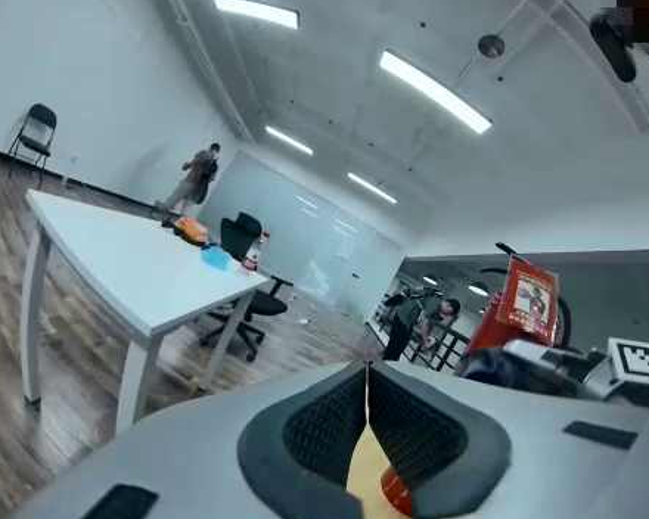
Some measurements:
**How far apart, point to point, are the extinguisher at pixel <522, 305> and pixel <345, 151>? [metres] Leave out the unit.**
5.695

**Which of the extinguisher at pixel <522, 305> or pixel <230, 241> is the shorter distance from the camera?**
extinguisher at pixel <522, 305>

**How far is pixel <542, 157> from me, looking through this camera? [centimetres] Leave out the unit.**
202.2

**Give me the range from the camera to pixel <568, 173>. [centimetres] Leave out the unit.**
154.5

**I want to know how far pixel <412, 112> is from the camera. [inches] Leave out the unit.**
118.1

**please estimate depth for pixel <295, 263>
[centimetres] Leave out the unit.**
555.2

